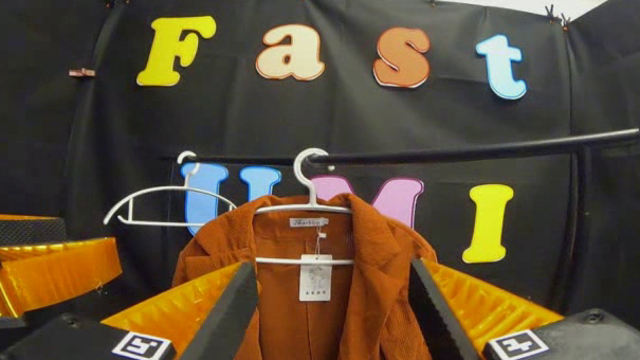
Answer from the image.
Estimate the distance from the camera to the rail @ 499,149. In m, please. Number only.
0.318

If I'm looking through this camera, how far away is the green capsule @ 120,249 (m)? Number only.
Not in view

